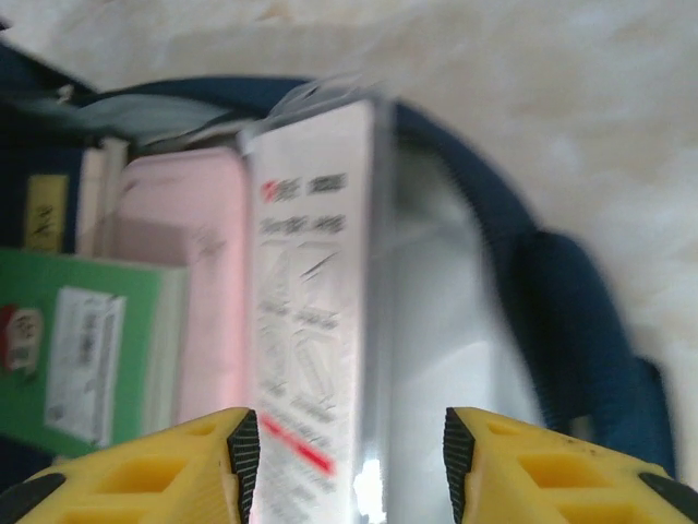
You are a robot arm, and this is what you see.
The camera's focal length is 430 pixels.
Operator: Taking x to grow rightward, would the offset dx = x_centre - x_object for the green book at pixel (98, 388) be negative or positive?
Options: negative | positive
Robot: positive
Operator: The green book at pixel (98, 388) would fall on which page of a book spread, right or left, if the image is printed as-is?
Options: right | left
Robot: left
